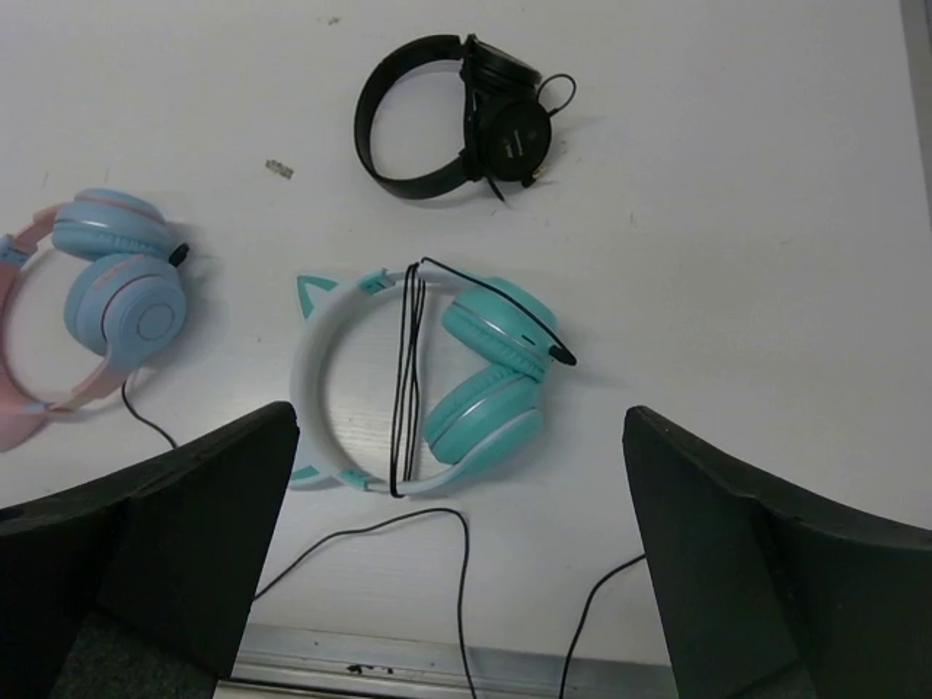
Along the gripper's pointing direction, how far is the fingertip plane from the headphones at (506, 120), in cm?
34.6 cm
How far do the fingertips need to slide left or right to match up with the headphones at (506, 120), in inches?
right by 1.0 in
